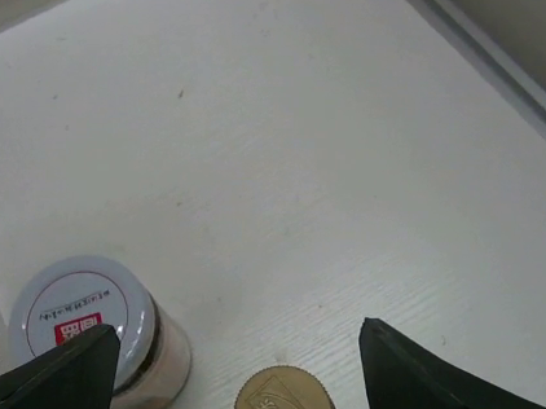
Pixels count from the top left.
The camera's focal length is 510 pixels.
1. How far is the white printed lid seen at [78, 294] beyond where the jaws currently end, along the gripper axis? Roughly is fine. Tell me briefly.
Something like 5 centimetres.
2. Sighting down the gripper, is the white printed lid seen at [78, 294] within 4.7 centimetres of that line?
No
